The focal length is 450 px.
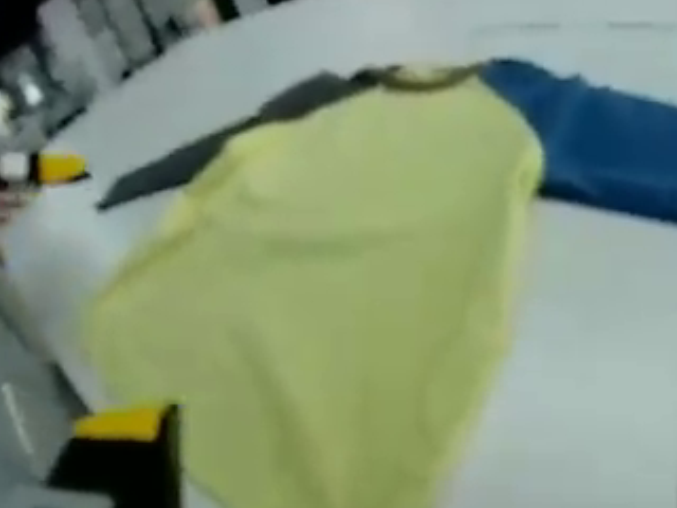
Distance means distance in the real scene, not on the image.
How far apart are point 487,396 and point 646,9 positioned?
0.525 meters

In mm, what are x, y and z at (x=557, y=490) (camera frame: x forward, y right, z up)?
(137, 77, -93)

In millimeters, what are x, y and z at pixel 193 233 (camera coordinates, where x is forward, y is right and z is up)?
(385, -131, 15)

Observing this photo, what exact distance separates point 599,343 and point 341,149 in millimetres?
279

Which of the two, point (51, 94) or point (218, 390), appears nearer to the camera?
point (218, 390)

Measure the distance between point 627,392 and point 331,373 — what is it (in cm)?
14.1

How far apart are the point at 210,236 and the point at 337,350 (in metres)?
0.188

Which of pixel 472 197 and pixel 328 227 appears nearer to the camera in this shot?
pixel 472 197

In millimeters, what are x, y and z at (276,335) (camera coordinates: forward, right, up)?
(257, -37, -48)

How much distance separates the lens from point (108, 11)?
186.65 inches

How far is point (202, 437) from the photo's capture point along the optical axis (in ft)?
0.738

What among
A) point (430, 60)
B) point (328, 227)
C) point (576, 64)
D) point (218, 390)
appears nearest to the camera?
point (218, 390)

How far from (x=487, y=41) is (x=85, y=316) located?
0.532 m

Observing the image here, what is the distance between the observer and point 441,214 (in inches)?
10.68

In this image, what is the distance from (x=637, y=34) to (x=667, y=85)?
0.428 feet

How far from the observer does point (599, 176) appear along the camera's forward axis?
234mm

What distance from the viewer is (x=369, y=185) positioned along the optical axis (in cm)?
32.9

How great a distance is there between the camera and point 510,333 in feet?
0.641

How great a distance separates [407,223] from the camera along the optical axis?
27.9cm

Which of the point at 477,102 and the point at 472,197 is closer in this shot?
the point at 472,197

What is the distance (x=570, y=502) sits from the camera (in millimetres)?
131

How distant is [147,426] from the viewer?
10.0 cm

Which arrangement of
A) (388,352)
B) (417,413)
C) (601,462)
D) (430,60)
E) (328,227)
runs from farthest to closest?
(430,60) → (328,227) → (388,352) → (417,413) → (601,462)
